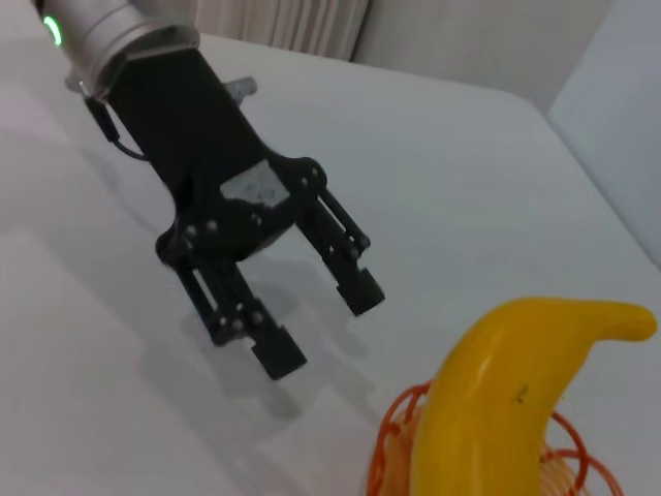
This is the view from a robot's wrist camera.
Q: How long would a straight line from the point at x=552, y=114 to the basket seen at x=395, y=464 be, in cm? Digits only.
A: 51.5
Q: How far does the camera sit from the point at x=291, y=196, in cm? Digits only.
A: 28.6
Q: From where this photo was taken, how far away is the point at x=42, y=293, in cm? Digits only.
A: 33.3
